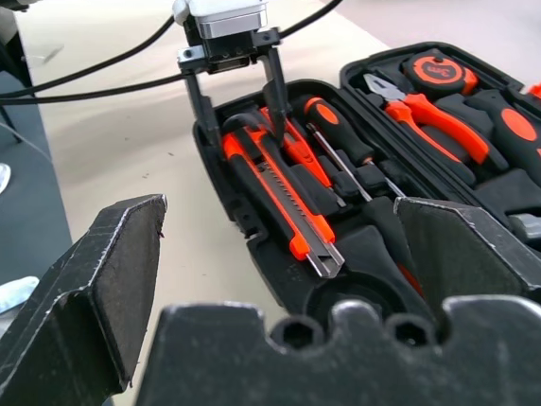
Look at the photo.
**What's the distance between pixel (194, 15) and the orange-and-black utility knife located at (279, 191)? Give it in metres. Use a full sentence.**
The direct distance between pixel (194, 15) and the orange-and-black utility knife located at (279, 191) works out to 0.124m.

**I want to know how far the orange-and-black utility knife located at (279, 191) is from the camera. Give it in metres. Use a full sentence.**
The distance between the lens and the orange-and-black utility knife located at (279, 191) is 0.265m.

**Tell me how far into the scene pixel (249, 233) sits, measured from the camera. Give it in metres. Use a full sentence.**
Pixel (249, 233) sits 0.249m from the camera.

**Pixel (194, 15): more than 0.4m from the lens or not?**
no

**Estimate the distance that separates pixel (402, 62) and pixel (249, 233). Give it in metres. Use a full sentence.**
The segment joining pixel (402, 62) and pixel (249, 233) has a length of 0.256m.

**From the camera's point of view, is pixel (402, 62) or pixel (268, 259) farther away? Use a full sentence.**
Out of pixel (268, 259) and pixel (402, 62), the one further from the camera is pixel (402, 62).

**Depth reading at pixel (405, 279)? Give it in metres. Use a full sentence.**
The estimated depth of pixel (405, 279) from the camera is 0.231m.

